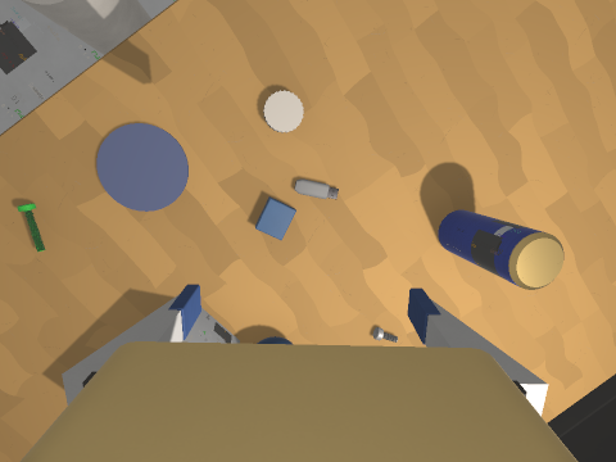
Input: Where along the depth axis is the block near (275, 218), counting from the camera in cm? Answer in JSON.
Output: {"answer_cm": 40.1}
Input: What depth does the camera see the plug near (315, 189) at in cm? Answer in JSON.
Output: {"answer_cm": 40.8}
Input: Length of the straight line joining the block near (275, 218) and the bolt near (383, 335) in cm? Answer in JSON.
Output: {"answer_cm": 19.8}
Input: Estimate, in the real 3D scene, the distance from the cap near (282, 112) to the can near (503, 248). Give it in cm. Answer in JSON.
Output: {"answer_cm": 24.9}
Input: Assess if the cap near (282, 112) is at a larger distance from the camera than the bolt near (383, 335). Answer in JSON.
Output: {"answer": false}
Input: What's the distance to the coaster near (143, 167) from the camera position in cm? Answer in JSON.
Output: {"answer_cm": 38.1}
Input: How far off is point (490, 336) from whoever took this picture in cm? Answer in JSON.
Output: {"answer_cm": 49.8}
